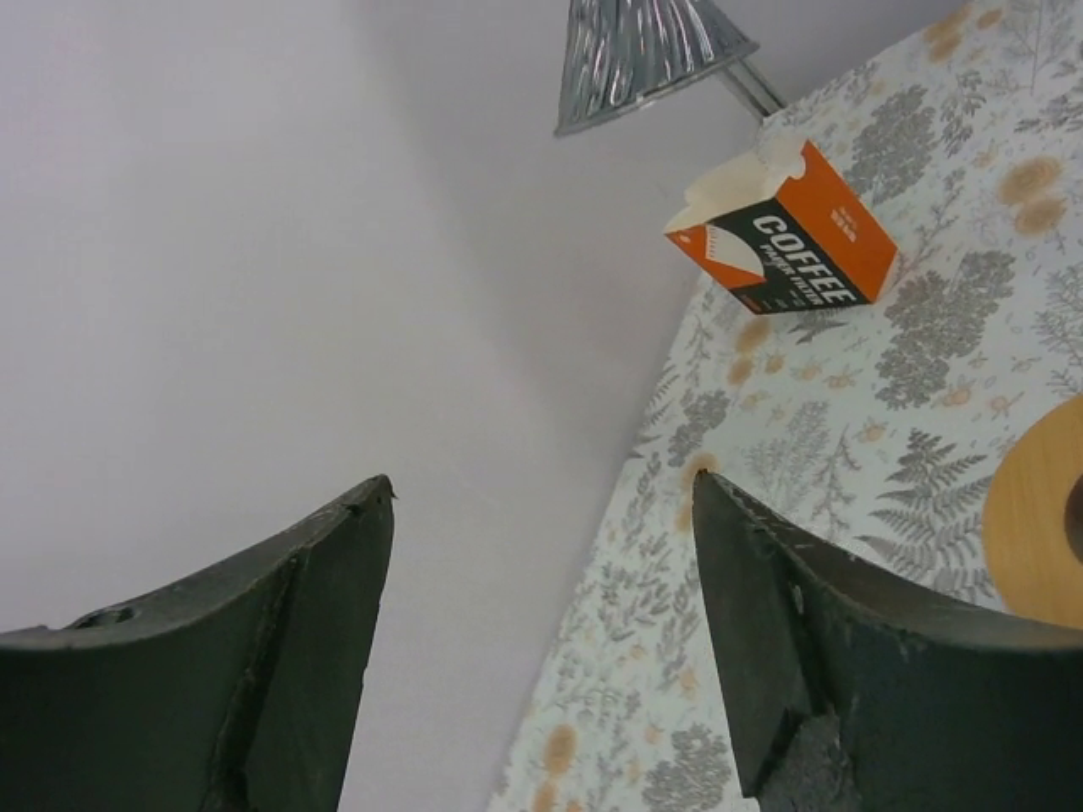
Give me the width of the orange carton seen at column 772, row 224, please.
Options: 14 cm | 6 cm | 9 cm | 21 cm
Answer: 14 cm
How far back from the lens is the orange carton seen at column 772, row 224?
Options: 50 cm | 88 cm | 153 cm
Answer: 50 cm
